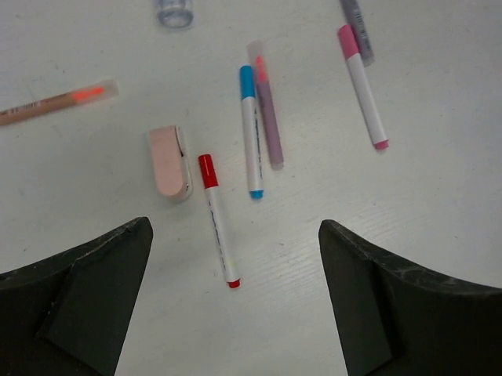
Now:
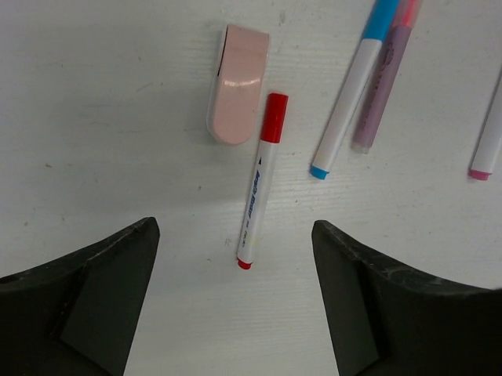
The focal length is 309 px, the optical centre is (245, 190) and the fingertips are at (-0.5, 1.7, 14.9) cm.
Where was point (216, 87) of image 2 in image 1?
[152, 166]
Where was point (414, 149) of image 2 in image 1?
[321, 149]
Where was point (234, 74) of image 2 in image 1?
[159, 155]
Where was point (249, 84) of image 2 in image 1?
[170, 156]
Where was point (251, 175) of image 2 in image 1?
[209, 215]
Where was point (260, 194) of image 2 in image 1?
[219, 225]
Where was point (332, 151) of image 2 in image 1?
[255, 174]
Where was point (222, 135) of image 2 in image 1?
[164, 192]
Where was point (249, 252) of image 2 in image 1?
[231, 271]
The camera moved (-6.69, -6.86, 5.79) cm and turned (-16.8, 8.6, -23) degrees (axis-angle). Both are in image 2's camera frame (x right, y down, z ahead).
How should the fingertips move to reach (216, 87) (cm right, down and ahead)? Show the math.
Match in image 1: (152, 166)
Lens distortion: small
Without the rotation = (152, 166) rotated by (16.8, -8.6, 23) degrees = (128, 16)
Disparity in x = 128 - 216 = -88 px
Pixels from centre = 128 - 245 = -117 px
Depth = (focal length * move right - pixels from centre * move ahead) / disparity = (309 * (-6.69) - (-117) * 5.79) / (-88) = (-2067.21 - (-677.43)) / (-88) = -1389.78 / (-88) = 15.8 cm
Right of the camera = (x - centre x) * depth / focal length = (216 - 245) * 15.8 / 309 = -1.5 cm
Down from the camera = (y - centre y) * depth / focal length = (87 - 190) * 15.8 / 309 = -5.3 cm
Offset = (right, down, depth) - fingertips = (-1.5, -5.3, 15.8) - (-0.5, 1.7, 14.9) = (-1.0, -7.0, 0.9) cm
Between the fingers? no
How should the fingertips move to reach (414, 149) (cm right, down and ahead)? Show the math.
Match in image 1: (321, 149)
Lens distortion: small
Without the rotation = (321, 149) rotated by (16.8, -8.6, 23) degrees = (307, 82)
Disparity in x = 307 - 414 = -107 px
Pixels from centre = 307 - 245 = 62 px
Depth = (focal length * move right - pixels from centre * move ahead) / disparity = (309 * (-6.69) - 62 * 5.79) / (-107) = (-2067.21 - 358.98) / (-107) = -2426.19 / (-107) = 22.7 cm
Right of the camera: about 12.6 cm
Down from the camera: about -3.1 cm
Offset = (right, down, depth) - fingertips = (12.6, -3.1, 22.7) - (-0.5, 1.7, 14.9) = (13.1, -4.8, 7.8) cm
Between the fingers? no
